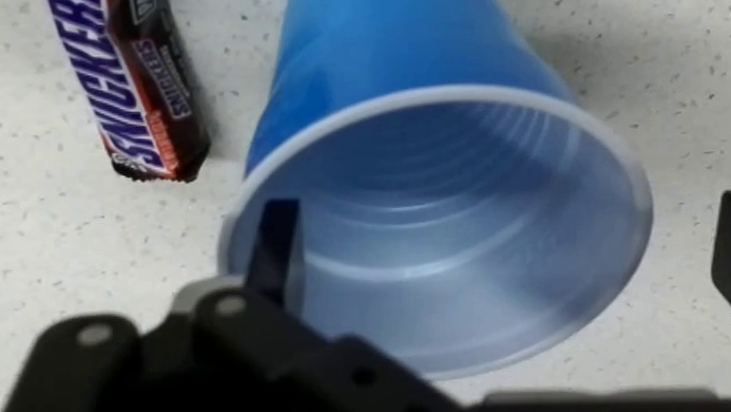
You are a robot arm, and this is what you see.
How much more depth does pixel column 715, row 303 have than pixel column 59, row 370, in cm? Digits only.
29
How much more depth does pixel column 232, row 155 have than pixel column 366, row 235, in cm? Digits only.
8
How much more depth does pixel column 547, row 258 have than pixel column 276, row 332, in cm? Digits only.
9
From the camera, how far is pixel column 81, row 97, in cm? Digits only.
27
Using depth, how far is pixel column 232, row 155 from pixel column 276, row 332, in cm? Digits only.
19
